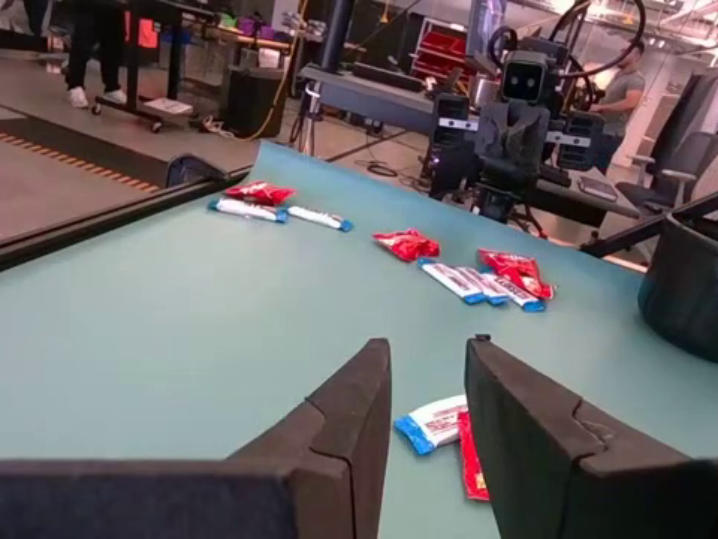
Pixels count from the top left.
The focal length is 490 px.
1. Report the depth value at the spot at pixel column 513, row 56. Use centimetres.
About 53.0 cm from the camera.
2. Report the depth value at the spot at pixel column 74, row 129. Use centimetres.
About 357.0 cm from the camera.
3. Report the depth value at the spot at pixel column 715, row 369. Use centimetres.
About 52.2 cm from the camera.
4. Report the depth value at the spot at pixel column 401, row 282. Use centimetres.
About 54.1 cm from the camera.
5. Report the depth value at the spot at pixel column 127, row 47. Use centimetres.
About 398.6 cm from the camera.
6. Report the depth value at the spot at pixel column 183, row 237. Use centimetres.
About 51.9 cm from the camera.
